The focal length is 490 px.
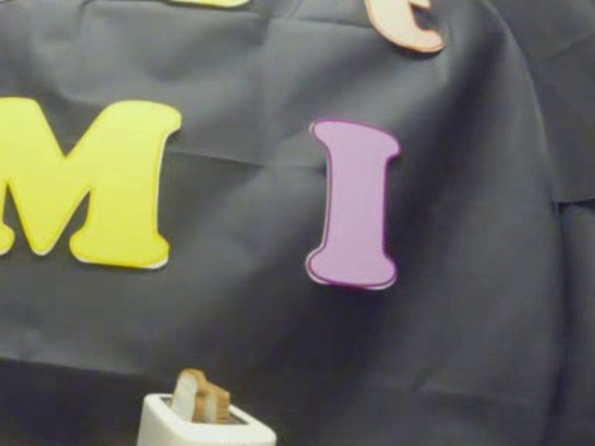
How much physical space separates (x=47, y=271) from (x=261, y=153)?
0.435m

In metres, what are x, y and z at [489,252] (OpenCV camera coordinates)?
(0.384, 0.031, 0.938)

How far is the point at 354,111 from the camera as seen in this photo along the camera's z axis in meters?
0.942

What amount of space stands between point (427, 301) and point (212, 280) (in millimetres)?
392

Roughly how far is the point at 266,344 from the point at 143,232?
0.288 m

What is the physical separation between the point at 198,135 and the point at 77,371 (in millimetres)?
506

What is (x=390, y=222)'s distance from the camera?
2.928 ft

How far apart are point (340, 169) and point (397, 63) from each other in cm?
34.0

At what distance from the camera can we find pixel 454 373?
2.846 ft

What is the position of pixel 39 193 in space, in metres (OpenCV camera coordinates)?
(-0.418, -0.075, 0.756)

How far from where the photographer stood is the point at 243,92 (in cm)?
90.8

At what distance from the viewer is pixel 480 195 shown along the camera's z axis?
0.962 metres

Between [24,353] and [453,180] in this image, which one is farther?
[453,180]

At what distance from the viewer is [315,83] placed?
0.945m

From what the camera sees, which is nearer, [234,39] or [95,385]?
[95,385]

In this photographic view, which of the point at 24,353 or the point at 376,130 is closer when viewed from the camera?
the point at 24,353

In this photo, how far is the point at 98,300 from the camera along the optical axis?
0.733 m

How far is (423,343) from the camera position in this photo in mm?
861

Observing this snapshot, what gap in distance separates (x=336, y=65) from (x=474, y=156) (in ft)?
1.070

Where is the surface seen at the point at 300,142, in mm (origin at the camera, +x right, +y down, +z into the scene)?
(14, -165, 901)

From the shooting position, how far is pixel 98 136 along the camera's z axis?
809mm
